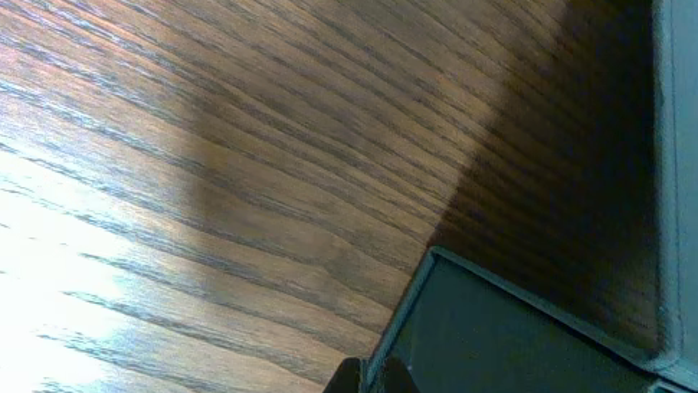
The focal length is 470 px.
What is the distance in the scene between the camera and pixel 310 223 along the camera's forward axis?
13.9cm

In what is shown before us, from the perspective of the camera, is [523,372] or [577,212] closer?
[523,372]

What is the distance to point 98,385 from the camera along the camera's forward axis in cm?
12.7

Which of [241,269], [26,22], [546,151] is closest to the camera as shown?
[26,22]

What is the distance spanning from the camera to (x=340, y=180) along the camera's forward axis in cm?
14.0

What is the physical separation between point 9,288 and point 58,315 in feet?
0.042

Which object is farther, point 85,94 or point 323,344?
point 323,344

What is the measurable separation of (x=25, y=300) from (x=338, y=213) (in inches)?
3.29

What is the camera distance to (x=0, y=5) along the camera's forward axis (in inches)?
4.15

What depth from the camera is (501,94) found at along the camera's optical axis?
6.03 inches

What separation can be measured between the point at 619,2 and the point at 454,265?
0.366 ft

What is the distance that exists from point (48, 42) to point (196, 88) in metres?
0.033

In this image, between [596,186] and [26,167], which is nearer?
[26,167]

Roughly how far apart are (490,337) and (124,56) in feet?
0.379

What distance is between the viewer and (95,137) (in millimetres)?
116

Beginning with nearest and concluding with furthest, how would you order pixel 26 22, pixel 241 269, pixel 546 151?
pixel 26 22
pixel 241 269
pixel 546 151

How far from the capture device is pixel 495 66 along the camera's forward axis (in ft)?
0.493

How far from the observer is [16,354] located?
0.391 feet

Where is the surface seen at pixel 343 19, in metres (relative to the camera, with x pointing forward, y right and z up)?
(0.131, -0.001, 0.049)

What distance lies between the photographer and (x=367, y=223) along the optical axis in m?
0.146

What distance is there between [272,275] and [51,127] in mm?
67

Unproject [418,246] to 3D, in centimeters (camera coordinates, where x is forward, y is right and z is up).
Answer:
(15.4, 2.3, -1.7)

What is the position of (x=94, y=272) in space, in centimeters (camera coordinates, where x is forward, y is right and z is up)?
(12.2, -6.5, -2.0)
